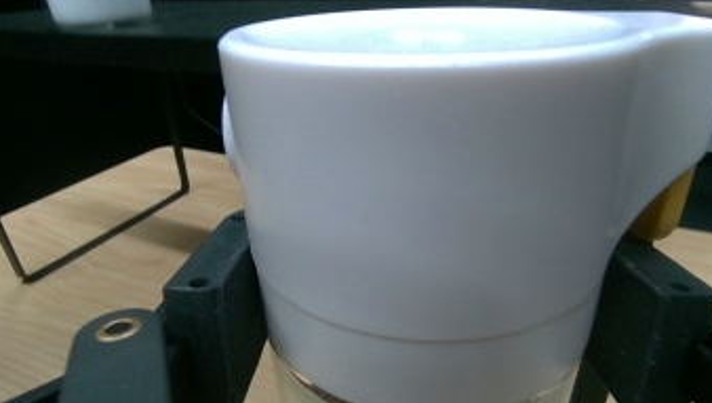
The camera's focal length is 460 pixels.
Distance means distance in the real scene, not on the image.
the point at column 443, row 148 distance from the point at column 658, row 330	4.7 cm.
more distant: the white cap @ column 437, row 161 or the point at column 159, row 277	The point at column 159, row 277.
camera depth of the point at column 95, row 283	36.9 cm.
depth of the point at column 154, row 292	35.6 cm.
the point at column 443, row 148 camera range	5.0 cm.
